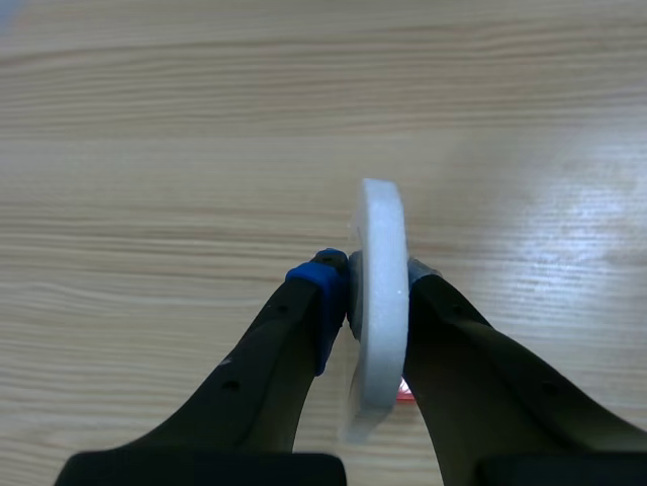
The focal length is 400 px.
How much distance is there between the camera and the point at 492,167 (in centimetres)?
19.7

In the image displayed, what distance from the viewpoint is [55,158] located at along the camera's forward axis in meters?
0.254

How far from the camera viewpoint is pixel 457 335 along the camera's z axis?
0.102 meters

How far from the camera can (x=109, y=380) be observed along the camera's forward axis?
0.196 metres

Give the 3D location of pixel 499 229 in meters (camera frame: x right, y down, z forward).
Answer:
(0.081, -0.010, 0.186)

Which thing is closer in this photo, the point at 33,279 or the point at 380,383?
the point at 380,383

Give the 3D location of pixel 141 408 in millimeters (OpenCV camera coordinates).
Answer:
(-89, 75, 188)

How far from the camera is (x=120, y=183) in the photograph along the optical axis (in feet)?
0.775

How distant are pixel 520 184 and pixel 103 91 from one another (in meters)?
0.267

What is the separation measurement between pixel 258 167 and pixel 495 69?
141mm

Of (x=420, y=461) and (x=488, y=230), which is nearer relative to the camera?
(x=420, y=461)

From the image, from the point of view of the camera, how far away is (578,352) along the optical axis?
0.534 feet

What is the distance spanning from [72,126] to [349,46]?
18.8 centimetres

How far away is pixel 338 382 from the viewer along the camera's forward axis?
17.6 centimetres

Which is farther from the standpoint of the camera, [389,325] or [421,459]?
[421,459]

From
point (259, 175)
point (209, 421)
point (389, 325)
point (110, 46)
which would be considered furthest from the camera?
point (110, 46)

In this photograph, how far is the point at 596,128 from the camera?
0.194 metres

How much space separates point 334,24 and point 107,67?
160mm

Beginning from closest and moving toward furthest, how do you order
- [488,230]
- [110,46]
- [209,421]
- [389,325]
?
[209,421]
[389,325]
[488,230]
[110,46]

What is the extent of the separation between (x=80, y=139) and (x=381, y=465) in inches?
10.23

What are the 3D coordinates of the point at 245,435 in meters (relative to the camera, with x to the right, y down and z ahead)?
(-0.014, 0.032, 0.069)

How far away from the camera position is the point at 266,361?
0.088 m

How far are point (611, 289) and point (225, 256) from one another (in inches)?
7.04
